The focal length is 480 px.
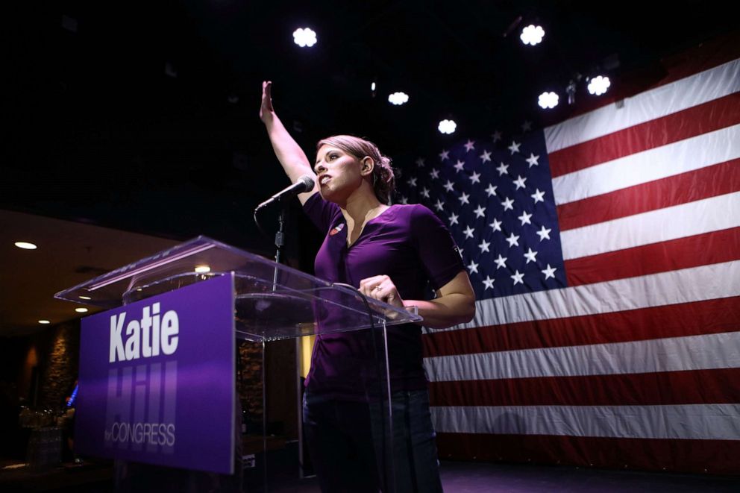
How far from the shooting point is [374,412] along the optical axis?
89 cm

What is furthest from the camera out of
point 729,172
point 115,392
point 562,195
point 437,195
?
point 437,195

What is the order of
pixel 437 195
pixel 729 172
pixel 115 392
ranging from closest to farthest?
pixel 115 392, pixel 729 172, pixel 437 195

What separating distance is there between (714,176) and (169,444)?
4487 mm

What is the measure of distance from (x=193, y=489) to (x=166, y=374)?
170 millimetres

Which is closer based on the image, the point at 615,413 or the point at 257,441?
the point at 257,441

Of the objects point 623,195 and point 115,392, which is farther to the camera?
point 623,195

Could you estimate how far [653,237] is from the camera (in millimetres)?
4109

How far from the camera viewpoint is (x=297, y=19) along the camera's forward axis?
4.10 m

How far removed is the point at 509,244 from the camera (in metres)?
4.88

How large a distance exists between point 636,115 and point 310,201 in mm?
3971

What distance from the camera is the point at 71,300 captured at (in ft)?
3.75

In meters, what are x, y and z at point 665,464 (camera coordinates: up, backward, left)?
(-1.72, -3.81, -2.34)

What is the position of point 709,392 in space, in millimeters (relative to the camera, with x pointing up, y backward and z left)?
(-1121, -3693, -2599)

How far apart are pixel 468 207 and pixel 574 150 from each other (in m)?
1.19

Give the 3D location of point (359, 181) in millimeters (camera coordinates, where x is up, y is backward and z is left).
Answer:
(181, -1342, 28)

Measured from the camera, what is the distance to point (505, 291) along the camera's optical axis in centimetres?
486

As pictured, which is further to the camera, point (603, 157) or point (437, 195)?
point (437, 195)

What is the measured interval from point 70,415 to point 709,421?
599 centimetres

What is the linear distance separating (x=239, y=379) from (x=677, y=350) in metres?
4.13

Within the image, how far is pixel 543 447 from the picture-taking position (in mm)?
4395

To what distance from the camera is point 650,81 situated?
4.32 metres

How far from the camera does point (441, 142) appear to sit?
225 inches
